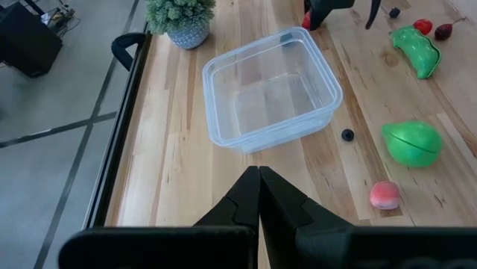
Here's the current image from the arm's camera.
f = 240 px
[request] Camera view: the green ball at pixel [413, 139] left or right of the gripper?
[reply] Right.
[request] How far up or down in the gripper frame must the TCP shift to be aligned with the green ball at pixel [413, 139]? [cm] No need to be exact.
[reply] You'd move 3 centimetres down.
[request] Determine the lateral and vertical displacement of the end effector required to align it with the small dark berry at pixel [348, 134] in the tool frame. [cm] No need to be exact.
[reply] Move 13 centimetres right and 5 centimetres down.
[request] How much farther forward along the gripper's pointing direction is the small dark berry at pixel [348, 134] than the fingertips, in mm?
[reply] I'd say 196 millimetres.
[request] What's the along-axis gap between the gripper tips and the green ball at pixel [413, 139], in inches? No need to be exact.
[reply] About 5 inches, forward only.
